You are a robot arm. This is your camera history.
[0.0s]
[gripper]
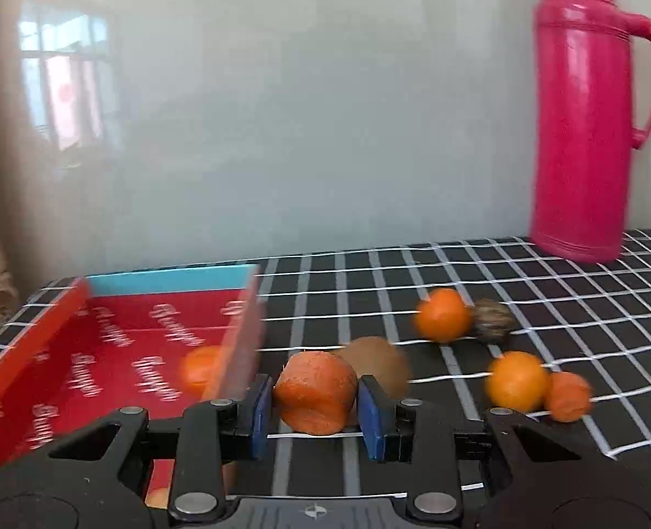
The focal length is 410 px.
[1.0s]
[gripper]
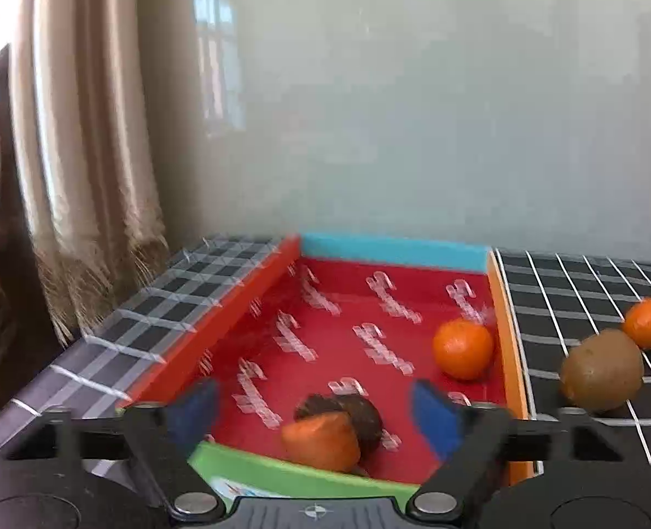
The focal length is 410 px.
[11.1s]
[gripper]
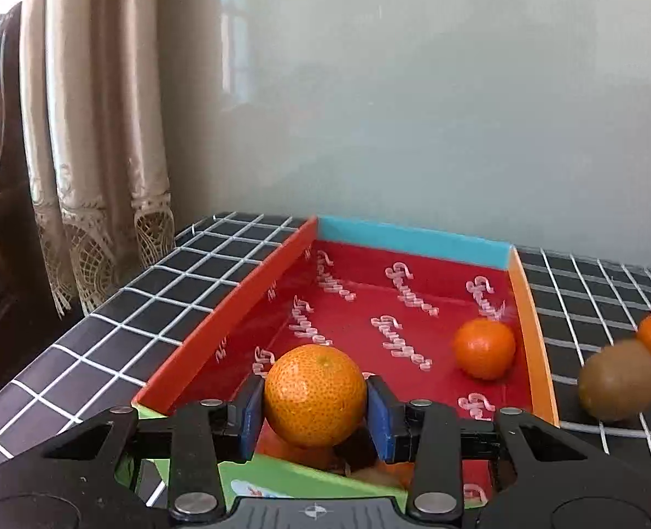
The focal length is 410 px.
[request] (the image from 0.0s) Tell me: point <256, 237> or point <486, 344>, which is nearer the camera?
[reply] point <486, 344>
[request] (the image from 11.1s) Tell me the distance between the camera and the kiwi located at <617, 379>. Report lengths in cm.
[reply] It's roughly 19.4 centimeters from the lens.
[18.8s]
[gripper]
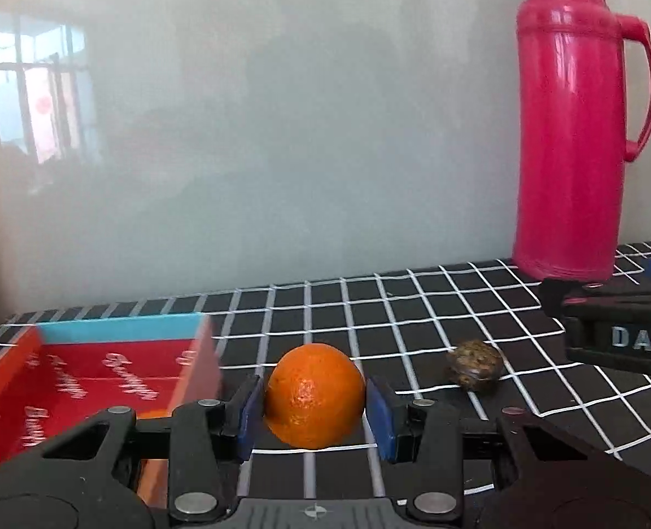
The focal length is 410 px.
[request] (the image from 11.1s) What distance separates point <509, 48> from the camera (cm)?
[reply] 40.8 centimeters from the camera.
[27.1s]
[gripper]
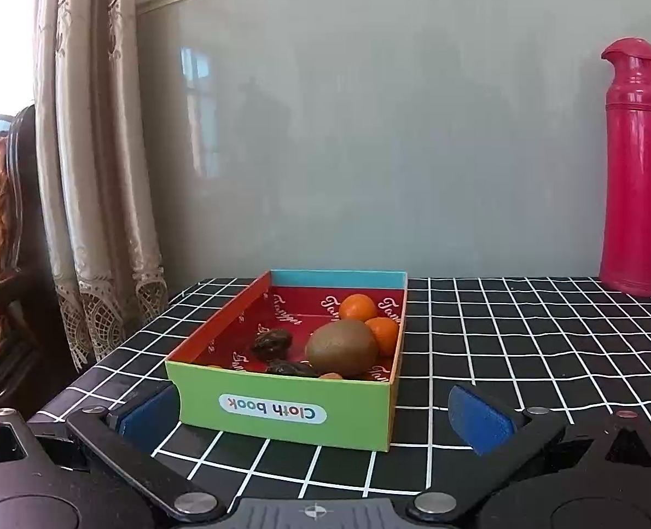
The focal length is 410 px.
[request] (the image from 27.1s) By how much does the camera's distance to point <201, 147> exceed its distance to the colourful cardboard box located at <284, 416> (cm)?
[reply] Roughly 42.6 centimeters.
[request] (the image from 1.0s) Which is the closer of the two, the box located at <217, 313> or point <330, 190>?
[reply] the box located at <217, 313>
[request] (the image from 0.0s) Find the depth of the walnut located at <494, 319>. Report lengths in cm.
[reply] About 30.3 centimeters from the camera.
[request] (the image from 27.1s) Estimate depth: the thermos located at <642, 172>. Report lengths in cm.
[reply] Close to 45.5 centimeters.
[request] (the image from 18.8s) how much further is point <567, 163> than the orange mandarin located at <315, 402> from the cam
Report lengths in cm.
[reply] That's about 24.2 centimeters.
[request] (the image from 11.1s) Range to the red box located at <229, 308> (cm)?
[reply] Its depth is about 22.3 centimeters.
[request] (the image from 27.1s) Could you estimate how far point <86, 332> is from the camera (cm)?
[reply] I'd estimate 63.9 centimeters.
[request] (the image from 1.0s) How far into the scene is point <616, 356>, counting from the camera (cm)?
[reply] Around 20.2 centimeters.
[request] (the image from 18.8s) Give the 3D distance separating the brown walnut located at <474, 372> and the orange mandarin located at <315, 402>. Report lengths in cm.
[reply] Roughly 18.1 centimeters.
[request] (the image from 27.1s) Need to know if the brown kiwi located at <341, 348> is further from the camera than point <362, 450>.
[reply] yep
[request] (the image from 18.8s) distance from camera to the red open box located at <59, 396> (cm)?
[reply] Roughly 28.7 centimeters.
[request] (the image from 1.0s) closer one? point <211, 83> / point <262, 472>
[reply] It's point <262, 472>.
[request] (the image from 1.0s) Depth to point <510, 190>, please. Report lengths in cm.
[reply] 48.4 centimeters.
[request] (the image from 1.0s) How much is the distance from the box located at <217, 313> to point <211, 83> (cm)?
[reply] My estimate is 42.6 centimeters.
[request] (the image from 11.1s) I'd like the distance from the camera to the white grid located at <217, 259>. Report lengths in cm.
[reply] Looks like 40.9 centimeters.
